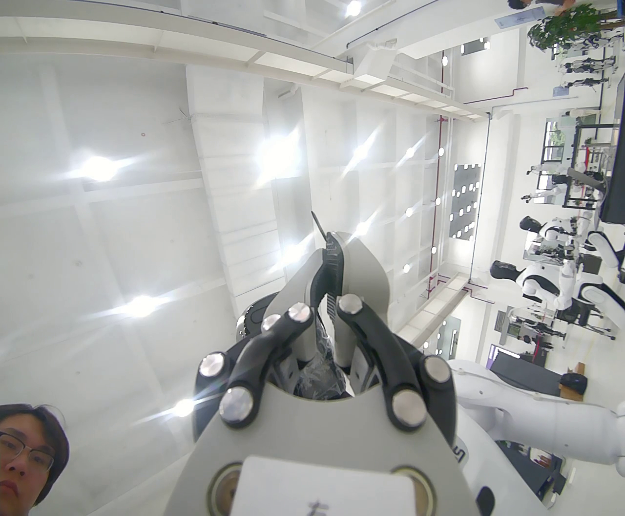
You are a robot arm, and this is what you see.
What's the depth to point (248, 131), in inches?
172.5 inches.
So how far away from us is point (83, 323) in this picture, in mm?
3305 millimeters.
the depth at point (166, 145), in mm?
3825 millimeters.
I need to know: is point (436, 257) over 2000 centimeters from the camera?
No.
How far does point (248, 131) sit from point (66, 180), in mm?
2965 millimeters.
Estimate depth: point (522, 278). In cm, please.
212.4 centimeters.
